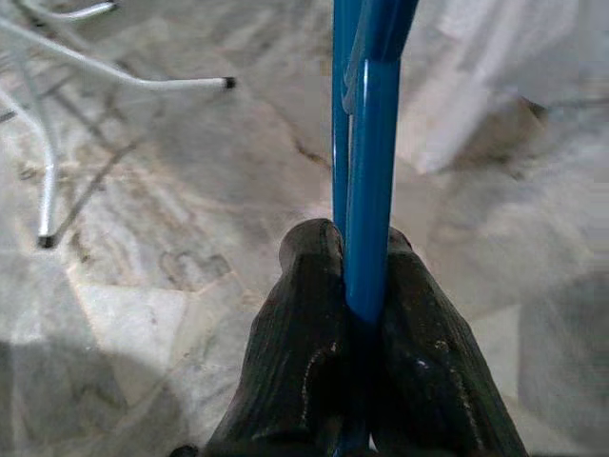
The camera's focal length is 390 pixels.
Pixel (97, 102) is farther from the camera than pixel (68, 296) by 8 in.
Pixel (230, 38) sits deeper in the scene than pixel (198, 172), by 6 in.
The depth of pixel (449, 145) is 34 in.
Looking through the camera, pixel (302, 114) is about 37 in away.
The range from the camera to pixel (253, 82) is 39 in.
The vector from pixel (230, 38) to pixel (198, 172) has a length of 16 in.
